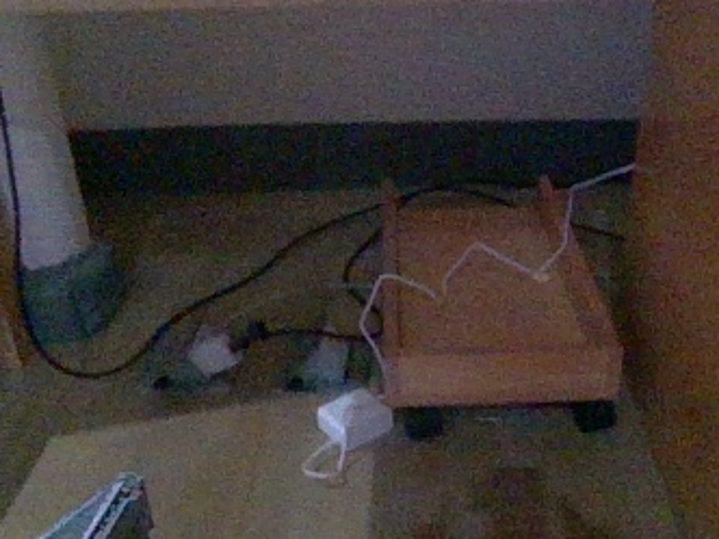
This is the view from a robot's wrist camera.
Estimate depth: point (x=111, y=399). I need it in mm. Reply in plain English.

By my estimate, point (x=111, y=399) is 1054mm from the camera.

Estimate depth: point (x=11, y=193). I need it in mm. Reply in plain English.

By my estimate, point (x=11, y=193) is 1058mm from the camera.

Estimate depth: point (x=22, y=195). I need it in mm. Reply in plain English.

By my estimate, point (x=22, y=195) is 1094mm from the camera.

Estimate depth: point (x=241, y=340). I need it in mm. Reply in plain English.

By my estimate, point (x=241, y=340) is 1134mm from the camera.

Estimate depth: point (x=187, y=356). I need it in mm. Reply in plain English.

By my estimate, point (x=187, y=356) is 1128mm from the camera.

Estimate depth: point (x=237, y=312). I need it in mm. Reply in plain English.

By my estimate, point (x=237, y=312) is 1225mm from the camera.

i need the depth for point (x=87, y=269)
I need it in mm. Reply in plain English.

Point (x=87, y=269) is at a depth of 1190mm.

